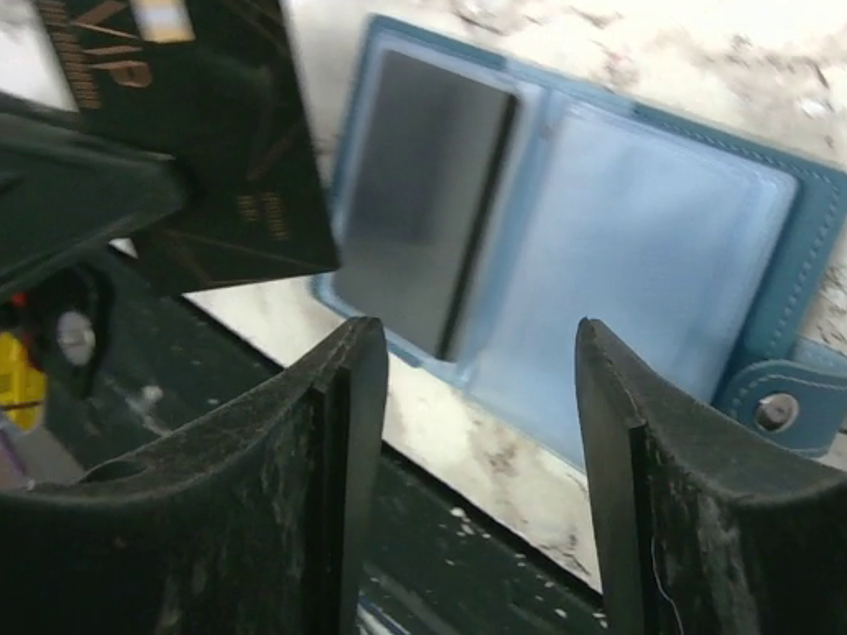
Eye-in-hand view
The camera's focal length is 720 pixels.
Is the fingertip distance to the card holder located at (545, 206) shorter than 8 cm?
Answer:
Yes
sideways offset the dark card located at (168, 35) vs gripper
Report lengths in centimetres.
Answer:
Approximately 7.0 cm left.
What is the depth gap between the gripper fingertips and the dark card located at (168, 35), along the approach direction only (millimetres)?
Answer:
57 mm more.
